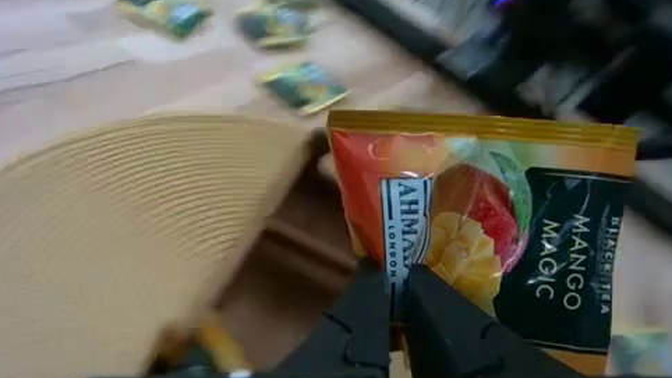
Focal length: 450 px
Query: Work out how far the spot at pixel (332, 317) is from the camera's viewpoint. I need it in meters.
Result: 0.076 meters
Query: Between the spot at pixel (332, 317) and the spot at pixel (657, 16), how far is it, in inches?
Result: 15.7 inches
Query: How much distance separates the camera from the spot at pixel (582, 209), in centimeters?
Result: 10.6 centimeters
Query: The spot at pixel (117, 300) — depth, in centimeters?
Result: 24.2 centimeters
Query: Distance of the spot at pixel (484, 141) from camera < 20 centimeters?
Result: Yes
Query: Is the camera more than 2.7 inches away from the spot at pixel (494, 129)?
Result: Yes
